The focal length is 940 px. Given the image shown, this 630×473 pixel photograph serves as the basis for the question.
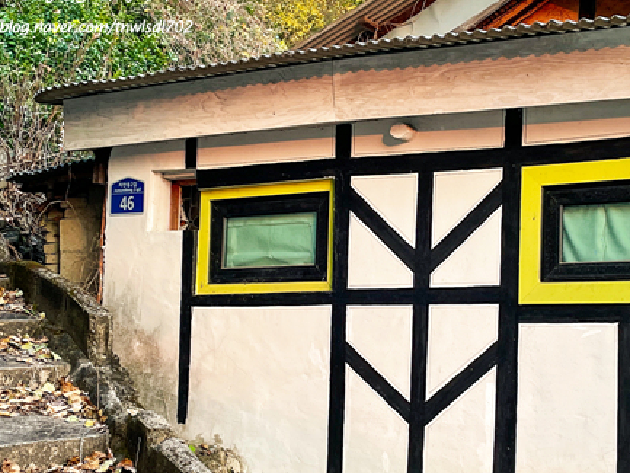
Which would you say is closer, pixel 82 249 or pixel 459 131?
pixel 459 131

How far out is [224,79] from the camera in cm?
671

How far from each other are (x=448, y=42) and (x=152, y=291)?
122 inches

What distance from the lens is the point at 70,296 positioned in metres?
6.51

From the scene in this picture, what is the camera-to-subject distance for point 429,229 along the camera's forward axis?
597cm

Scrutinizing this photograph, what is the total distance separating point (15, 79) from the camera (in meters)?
12.6

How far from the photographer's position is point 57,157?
1132 cm

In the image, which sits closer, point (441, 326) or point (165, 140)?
point (441, 326)

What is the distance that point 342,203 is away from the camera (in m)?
6.36

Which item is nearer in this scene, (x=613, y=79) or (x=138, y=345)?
(x=613, y=79)

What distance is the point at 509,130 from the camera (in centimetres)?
574

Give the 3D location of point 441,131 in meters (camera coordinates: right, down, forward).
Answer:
(0.81, -0.66, 5.99)

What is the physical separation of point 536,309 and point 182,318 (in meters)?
2.79

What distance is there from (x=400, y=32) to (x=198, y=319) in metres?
2.66

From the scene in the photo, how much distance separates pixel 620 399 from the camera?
5159mm

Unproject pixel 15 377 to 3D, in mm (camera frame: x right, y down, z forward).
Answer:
(-1828, 875, 5957)

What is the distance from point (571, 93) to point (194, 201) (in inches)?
121

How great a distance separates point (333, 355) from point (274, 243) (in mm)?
959

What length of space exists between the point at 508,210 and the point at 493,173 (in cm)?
26

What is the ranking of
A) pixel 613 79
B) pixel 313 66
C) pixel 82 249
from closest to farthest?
1. pixel 613 79
2. pixel 313 66
3. pixel 82 249

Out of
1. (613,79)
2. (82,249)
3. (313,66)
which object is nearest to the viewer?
(613,79)

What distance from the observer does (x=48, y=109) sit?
38.8 feet

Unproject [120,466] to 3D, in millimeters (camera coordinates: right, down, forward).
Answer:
(-1050, 1251, 5172)
